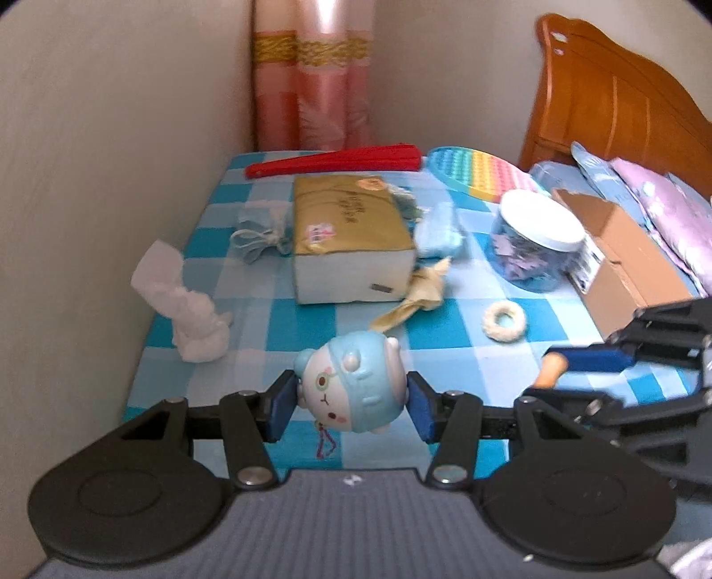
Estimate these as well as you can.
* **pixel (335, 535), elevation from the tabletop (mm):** 151
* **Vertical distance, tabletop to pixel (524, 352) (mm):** 0
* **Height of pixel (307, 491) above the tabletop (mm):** 145
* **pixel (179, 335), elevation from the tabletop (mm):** 30
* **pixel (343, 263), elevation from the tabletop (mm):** 47
